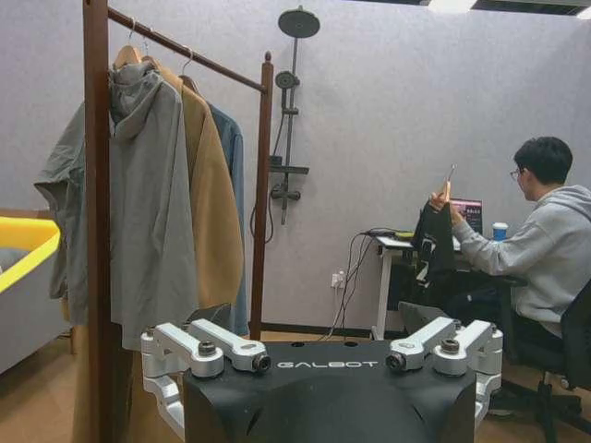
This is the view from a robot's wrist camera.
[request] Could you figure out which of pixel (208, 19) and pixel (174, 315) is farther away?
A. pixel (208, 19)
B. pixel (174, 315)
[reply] A
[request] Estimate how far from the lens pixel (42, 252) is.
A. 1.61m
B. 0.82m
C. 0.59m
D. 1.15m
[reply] A
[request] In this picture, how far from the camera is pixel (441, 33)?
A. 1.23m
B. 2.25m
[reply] B
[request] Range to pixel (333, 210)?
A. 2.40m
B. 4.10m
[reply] A
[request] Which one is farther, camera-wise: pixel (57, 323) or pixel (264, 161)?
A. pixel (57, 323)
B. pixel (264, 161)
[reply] A
